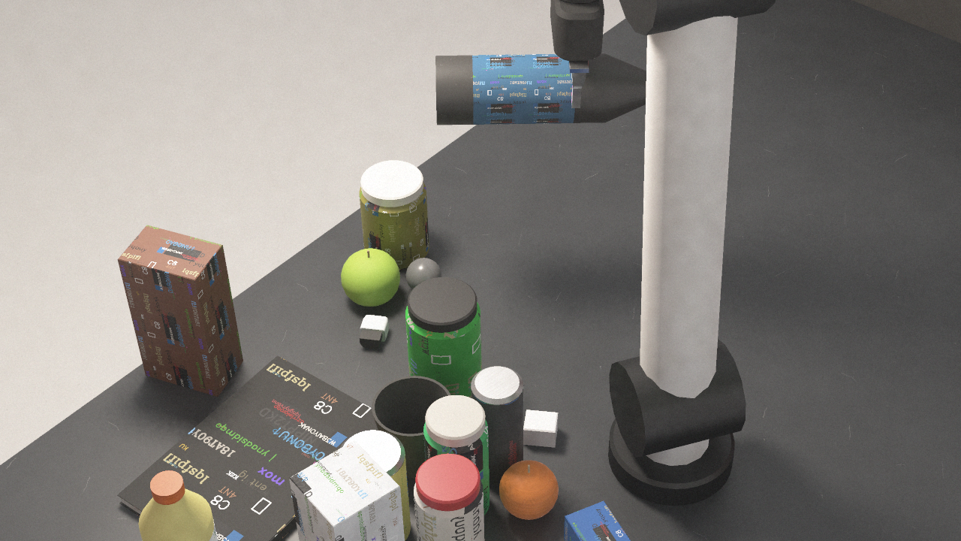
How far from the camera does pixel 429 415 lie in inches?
58.23

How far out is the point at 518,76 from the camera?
5.331 ft

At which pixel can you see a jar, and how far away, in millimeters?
[395, 211], 1775 millimeters

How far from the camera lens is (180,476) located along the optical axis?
1388mm

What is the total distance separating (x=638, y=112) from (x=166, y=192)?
4.035ft

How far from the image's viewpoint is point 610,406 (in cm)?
167.2

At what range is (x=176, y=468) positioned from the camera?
1599 mm

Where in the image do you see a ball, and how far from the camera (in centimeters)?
(422, 271), 178.2 centimeters

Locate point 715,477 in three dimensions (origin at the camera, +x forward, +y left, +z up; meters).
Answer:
(1.555, -0.243, -0.213)

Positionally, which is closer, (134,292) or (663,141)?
(663,141)

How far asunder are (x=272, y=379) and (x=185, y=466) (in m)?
0.149

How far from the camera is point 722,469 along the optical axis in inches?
61.46

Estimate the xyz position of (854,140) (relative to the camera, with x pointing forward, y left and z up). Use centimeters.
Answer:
(201.7, -50.0, 17.4)

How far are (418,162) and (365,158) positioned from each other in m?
0.109

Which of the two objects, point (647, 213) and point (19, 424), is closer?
point (647, 213)

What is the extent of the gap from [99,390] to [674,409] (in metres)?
1.377

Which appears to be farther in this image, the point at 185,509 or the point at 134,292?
the point at 134,292

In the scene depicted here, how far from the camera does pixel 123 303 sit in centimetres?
273.9

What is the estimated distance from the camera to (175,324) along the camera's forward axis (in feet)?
5.362
